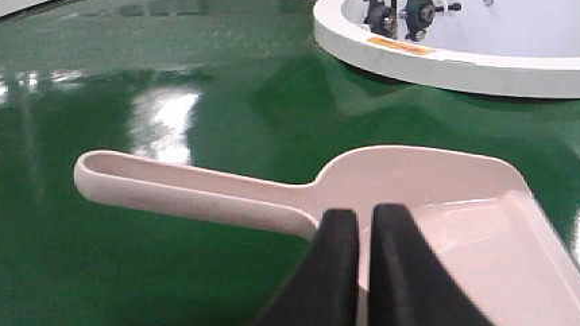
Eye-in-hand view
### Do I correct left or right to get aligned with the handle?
Left, no doubt.

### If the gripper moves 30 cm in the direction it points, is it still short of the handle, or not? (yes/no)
No

